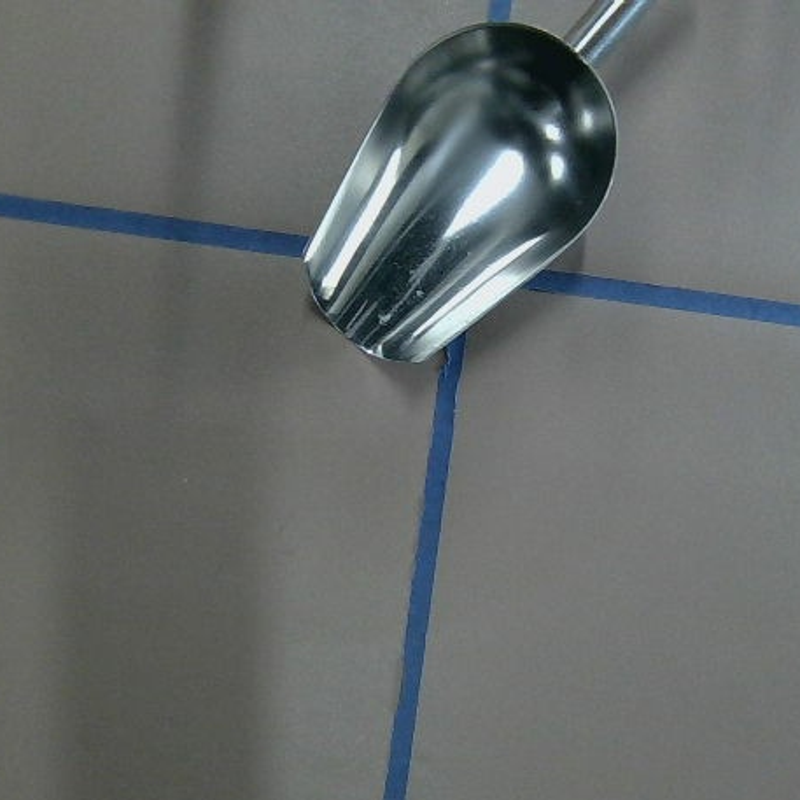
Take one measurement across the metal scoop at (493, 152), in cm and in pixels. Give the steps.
Physical size ≈ 14.9 cm
Endpoints: (375, 354), (559, 40)
Apparent size = √((559 - 375)² + (354 - 40)²) = 364 px
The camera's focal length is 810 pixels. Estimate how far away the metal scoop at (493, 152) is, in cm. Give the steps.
Distance from the camera = focal length × physical size / apparent size = 810 × 14.9 / 364 = 33.2 cm
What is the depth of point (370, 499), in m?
0.37
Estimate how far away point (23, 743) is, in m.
0.37
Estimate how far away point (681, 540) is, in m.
0.38
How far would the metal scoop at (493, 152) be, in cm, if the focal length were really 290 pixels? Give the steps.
Distance from the camera = focal length × physical size / apparent size = 290 × 14.9 / 364 = 11.9 cm
